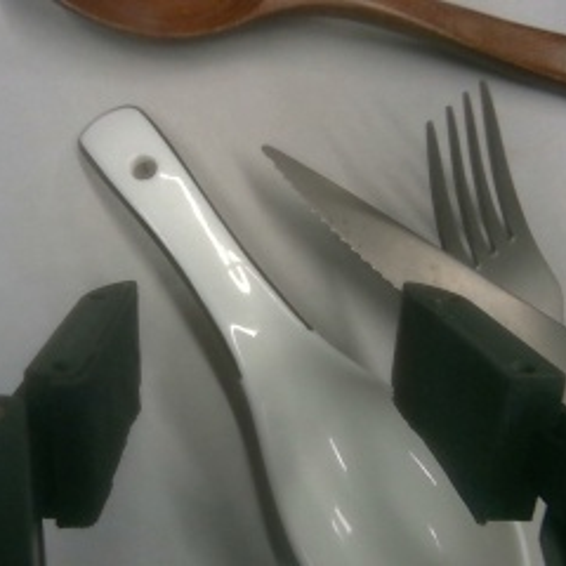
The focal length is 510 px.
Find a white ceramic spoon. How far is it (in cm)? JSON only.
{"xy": [373, 510], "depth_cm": 10.5}
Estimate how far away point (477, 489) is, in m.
0.068
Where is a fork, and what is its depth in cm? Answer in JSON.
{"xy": [486, 241], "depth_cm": 12.5}
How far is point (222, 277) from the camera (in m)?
0.111
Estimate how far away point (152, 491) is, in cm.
11.5
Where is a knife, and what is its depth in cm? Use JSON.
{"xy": [392, 251], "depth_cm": 11.4}
